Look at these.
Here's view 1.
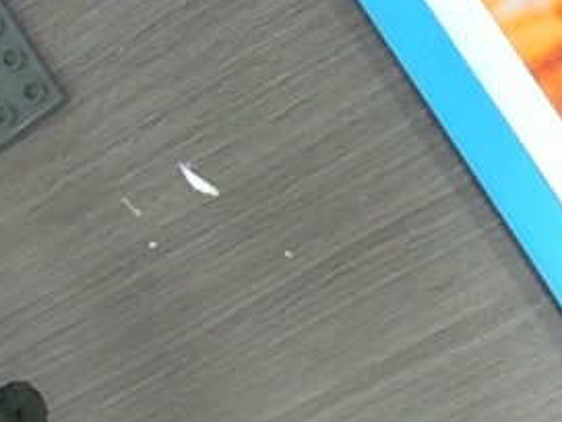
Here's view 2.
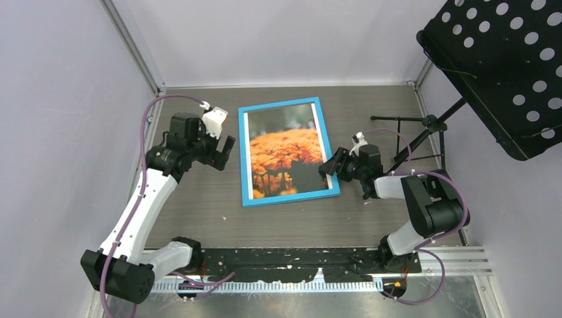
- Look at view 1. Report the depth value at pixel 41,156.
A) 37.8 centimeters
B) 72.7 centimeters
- A)
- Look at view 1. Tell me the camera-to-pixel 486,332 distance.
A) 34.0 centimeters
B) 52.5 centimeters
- A)
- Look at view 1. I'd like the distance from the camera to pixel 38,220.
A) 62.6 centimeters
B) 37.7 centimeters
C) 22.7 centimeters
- B)
